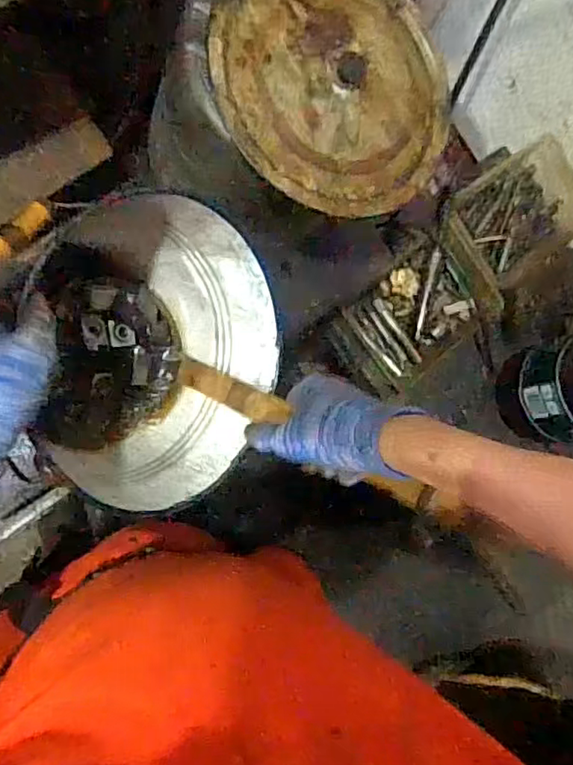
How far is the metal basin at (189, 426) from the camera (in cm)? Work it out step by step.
Endpoints: (151, 190), (151, 513)
Real size ≈ 28.6 cm
Apparent size = 513 - 190 = 323 px
Focal length ≈ 600 px
Depth = focal length · real size / apparent size = 600 · 28.6 / 323 = 53.1 cm
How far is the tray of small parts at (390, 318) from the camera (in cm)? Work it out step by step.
Endpoints: (340, 373), (463, 271)
Real size ≈ 26.2 cm
Apparent size = √((463 - 340)² + (373 - 271)²) = 160 px
Depth = focal length · real size / apparent size = 600 · 26.2 / 160 = 98.2 cm
